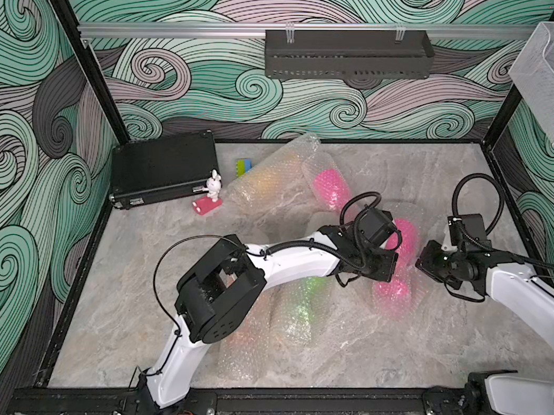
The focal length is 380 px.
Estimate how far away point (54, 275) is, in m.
0.912
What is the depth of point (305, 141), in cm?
113.2
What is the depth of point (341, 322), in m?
0.868
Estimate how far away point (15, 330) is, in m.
0.785
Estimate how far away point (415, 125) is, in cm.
123.6
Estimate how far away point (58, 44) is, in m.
0.930
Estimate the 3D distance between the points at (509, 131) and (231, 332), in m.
1.052
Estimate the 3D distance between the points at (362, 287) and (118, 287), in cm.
58.8
